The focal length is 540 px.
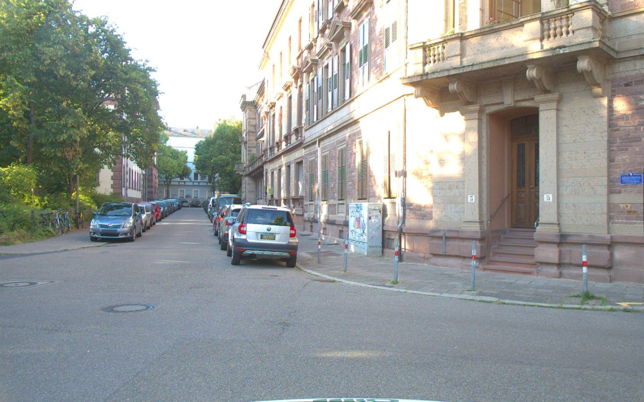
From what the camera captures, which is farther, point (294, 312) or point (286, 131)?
point (286, 131)

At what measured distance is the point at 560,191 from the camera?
487 inches

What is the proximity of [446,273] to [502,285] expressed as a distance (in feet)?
6.44

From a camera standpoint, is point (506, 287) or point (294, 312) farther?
point (506, 287)

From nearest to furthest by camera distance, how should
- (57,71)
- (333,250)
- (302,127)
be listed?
(333,250)
(57,71)
(302,127)

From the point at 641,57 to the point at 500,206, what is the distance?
4725 mm

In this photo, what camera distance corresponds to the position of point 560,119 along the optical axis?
12404 mm

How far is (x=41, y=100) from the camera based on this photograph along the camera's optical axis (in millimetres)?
30472

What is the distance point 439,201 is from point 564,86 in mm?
4159

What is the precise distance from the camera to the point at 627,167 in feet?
37.9

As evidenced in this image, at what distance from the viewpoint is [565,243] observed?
1228 centimetres

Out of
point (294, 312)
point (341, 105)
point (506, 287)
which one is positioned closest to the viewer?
point (294, 312)

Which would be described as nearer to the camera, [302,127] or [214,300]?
[214,300]

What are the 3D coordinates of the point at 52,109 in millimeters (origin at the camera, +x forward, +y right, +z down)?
(27306, -13854, -4269)

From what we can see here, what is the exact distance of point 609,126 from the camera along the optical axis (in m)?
11.7

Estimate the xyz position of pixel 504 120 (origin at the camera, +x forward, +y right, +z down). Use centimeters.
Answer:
(1463, 480, -199)

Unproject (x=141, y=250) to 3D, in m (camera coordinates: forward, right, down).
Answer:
(19.15, -6.56, 1.77)

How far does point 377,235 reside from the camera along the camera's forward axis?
17.1m

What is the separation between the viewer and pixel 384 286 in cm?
1153

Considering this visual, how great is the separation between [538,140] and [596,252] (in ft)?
11.6

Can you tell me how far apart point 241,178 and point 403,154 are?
201 ft

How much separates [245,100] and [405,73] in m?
52.6

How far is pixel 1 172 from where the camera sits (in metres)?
24.8
